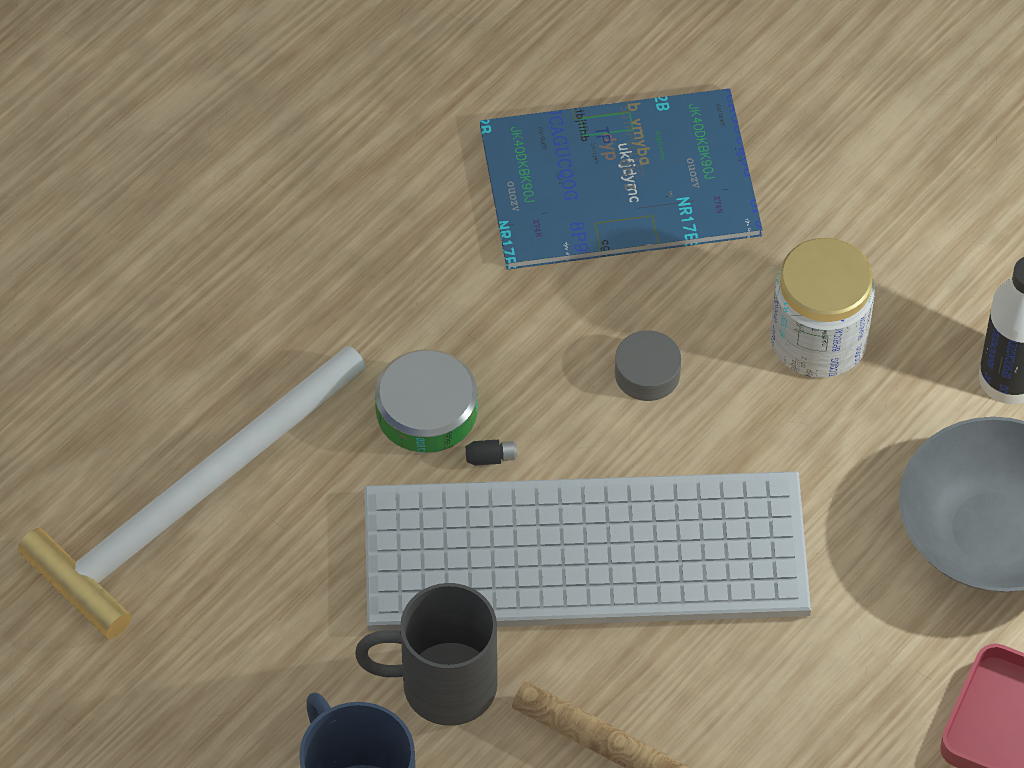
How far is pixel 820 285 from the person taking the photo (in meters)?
3.191

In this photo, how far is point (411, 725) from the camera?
309.1 centimetres

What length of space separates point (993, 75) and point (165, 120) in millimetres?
730

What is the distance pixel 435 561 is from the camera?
3.150m

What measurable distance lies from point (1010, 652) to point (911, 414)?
9.59 inches

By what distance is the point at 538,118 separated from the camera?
3.390m

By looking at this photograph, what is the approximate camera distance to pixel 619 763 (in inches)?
120.41

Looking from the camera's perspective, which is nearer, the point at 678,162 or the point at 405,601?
the point at 405,601

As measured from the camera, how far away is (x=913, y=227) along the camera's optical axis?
3.342 meters

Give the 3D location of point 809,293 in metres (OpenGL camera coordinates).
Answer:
(0.244, 0.074, -3.187)

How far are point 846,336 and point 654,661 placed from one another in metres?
0.320

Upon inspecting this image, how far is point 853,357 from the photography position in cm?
324.6

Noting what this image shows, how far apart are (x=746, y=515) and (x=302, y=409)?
1.243 feet

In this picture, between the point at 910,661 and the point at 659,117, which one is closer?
the point at 910,661

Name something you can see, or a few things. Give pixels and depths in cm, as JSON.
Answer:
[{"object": "mug", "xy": [442, 653], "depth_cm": 312.1}, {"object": "hammer", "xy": [178, 499], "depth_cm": 317.3}]

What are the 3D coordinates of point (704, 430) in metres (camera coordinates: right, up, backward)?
(0.160, -0.039, -3.235)

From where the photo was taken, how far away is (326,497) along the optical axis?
10.504 ft

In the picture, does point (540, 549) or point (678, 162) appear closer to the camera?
point (540, 549)
